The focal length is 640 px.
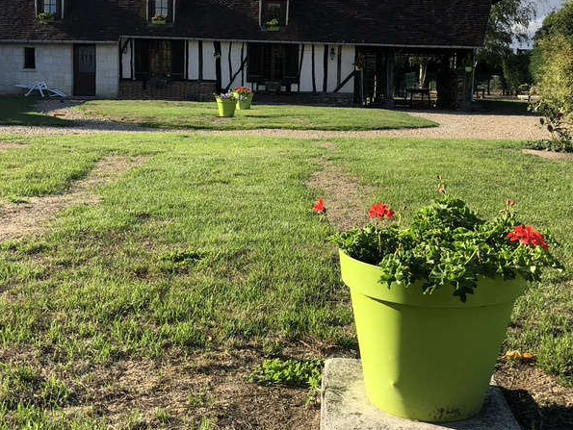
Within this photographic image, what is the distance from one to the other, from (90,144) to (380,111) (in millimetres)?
12852

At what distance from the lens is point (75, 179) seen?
23.7ft

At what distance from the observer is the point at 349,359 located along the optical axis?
2895 millimetres

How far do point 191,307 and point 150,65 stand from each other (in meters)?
23.5

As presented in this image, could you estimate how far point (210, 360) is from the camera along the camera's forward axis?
292 cm

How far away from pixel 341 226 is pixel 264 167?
3178 millimetres

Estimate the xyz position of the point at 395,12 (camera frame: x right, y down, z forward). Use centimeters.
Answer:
(435, -812, 2497)

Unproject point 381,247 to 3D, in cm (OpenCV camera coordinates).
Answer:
(37, 13, 248)

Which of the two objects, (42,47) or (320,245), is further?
(42,47)

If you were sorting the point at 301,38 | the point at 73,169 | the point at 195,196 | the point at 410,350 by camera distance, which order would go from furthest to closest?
the point at 301,38, the point at 73,169, the point at 195,196, the point at 410,350

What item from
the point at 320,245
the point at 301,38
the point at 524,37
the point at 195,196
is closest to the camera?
the point at 320,245

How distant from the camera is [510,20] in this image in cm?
3148

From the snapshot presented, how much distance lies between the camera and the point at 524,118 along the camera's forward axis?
21.1 m

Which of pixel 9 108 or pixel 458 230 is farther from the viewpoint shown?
pixel 9 108

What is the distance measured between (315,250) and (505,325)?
2.23 metres

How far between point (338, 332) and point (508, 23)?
32.0 metres

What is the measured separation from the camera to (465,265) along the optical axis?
6.88 ft

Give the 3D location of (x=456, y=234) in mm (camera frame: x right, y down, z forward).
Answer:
(639, 70, 2384)

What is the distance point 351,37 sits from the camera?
2436cm

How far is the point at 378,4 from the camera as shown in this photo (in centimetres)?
2524

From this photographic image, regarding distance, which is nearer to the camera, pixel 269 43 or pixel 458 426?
pixel 458 426

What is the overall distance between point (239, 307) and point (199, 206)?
244 cm

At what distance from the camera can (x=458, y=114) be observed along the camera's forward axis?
22.3 m
